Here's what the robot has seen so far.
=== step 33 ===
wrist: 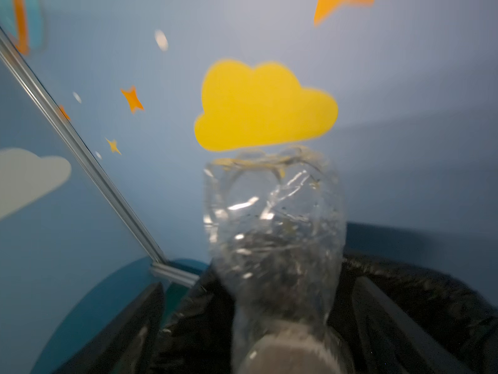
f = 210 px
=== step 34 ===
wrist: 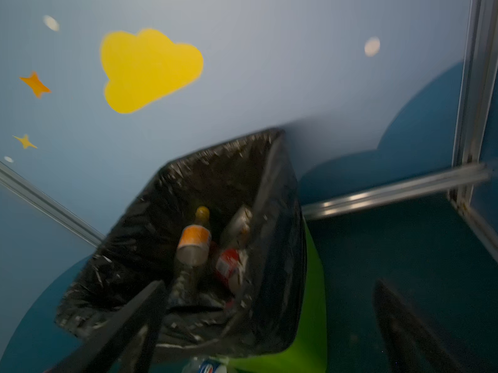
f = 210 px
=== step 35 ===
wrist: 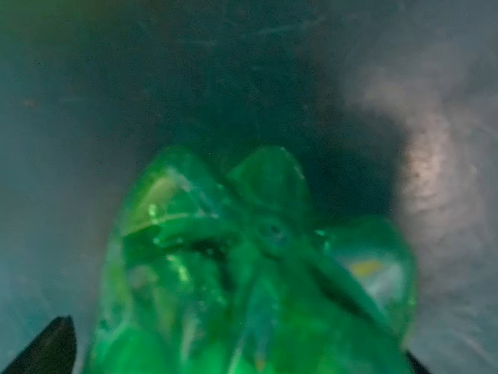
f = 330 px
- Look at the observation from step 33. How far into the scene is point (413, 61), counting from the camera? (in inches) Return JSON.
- {"result_in": 7.8}
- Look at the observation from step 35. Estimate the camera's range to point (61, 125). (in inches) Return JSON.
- {"result_in": 3.5}
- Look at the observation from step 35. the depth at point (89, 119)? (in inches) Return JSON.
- {"result_in": 3.5}
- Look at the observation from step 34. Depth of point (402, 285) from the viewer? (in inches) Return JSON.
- {"result_in": 17.6}
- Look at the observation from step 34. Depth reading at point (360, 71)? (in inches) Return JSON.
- {"result_in": 14.5}
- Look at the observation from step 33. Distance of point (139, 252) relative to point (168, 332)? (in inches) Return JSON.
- {"result_in": 23.2}
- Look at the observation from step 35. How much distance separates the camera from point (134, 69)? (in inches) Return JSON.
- {"result_in": 3.2}
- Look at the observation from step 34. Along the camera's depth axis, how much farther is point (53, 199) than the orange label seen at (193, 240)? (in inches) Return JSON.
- {"result_in": 12.2}
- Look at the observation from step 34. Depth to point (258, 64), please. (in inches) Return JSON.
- {"result_in": 15.3}
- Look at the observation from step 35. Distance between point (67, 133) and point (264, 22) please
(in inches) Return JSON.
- {"result_in": 2.5}
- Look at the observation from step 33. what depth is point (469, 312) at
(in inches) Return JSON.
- {"result_in": 7.5}
